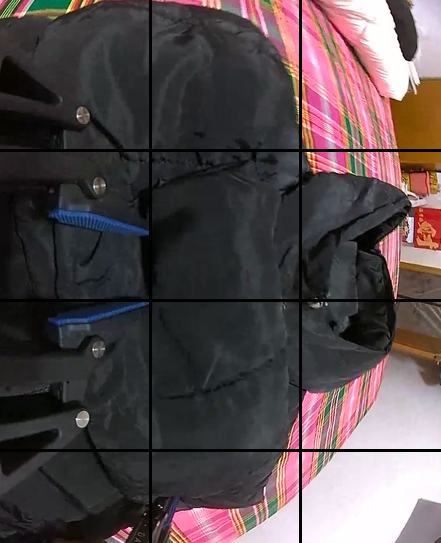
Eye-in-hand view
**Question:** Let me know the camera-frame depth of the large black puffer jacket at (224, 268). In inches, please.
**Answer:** Approximately 4.8 inches.

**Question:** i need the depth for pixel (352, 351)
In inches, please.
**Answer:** Roughly 9.5 inches.

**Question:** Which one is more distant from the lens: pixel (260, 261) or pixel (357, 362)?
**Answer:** I think pixel (357, 362).

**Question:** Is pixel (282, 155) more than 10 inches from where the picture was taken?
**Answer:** No

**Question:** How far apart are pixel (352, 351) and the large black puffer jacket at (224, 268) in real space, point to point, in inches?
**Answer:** The distance is about 8.6 inches.

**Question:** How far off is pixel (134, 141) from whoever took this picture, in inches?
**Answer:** 3.7 inches from the camera.

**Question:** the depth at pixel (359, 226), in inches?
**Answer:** Looks like 9.2 inches.

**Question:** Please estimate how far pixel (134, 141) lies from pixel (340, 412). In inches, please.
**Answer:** Somewhere around 29.7 inches.

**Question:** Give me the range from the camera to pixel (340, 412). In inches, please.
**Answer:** It's roughly 21.3 inches from the lens.

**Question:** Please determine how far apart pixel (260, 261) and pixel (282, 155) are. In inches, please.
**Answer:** It's about 3.9 inches.

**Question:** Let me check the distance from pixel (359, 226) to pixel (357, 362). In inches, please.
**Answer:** It comes to 6.3 inches.

